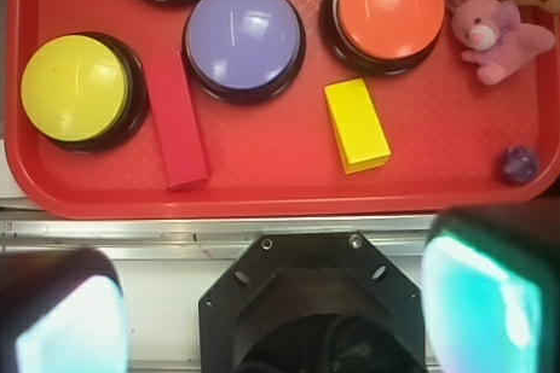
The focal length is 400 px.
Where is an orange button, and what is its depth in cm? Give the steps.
Pixel: (390, 7)
Edges: (336, 6), (443, 6)
Size in pixels = 443 - 336 = 107 px
Real size ≈ 7.4 cm
Distance from the camera = focal length * real size / size in pixels = 400 * 7.4 / 107 = 27.7 cm
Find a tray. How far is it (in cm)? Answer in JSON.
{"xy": [275, 162], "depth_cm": 31.3}
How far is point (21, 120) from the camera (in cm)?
30.4
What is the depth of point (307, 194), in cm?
30.5
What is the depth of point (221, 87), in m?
0.28
